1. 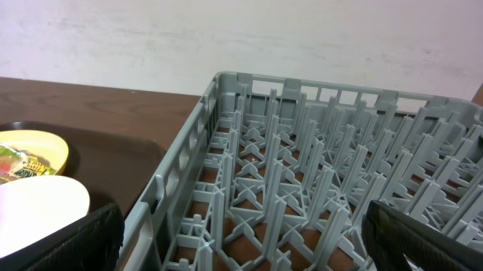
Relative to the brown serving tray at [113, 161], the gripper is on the right.
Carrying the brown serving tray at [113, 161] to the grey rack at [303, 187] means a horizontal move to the right in the frame.
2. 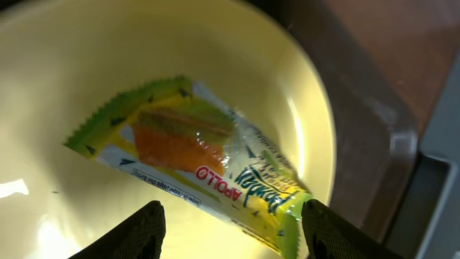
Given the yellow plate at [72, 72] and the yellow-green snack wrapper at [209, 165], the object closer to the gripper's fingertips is the yellow-green snack wrapper.
